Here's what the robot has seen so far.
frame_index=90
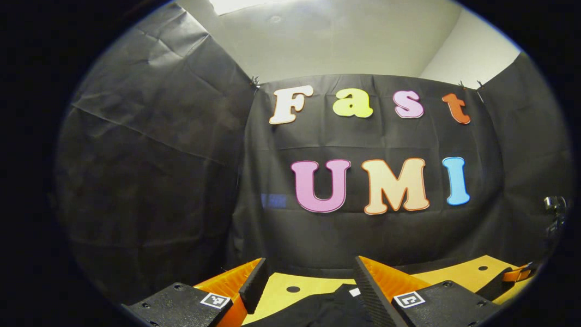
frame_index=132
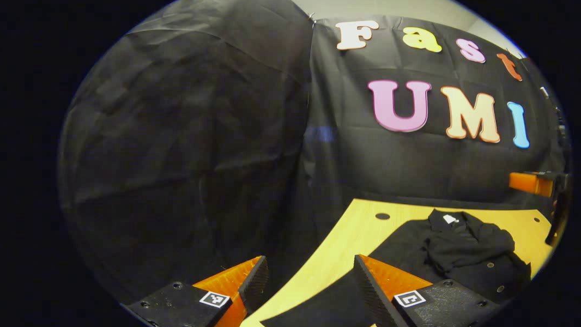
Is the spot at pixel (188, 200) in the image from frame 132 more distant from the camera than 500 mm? No.
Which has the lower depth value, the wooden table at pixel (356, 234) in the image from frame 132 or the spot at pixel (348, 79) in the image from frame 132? wooden table at pixel (356, 234) in the image from frame 132
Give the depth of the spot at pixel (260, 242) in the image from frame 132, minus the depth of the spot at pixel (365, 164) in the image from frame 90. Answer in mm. -297
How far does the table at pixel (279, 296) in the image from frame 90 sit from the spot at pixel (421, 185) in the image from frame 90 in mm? 815
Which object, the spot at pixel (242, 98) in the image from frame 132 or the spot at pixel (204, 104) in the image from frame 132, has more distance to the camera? spot at pixel (242, 98) in the image from frame 132
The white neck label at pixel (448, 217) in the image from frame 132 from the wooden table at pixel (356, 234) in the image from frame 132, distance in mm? 315
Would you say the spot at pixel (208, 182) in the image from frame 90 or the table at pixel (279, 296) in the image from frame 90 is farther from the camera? spot at pixel (208, 182) in the image from frame 90
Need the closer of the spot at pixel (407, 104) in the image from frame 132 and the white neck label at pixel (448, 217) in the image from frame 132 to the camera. white neck label at pixel (448, 217) in the image from frame 132
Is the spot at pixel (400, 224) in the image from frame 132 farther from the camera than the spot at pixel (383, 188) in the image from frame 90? No.
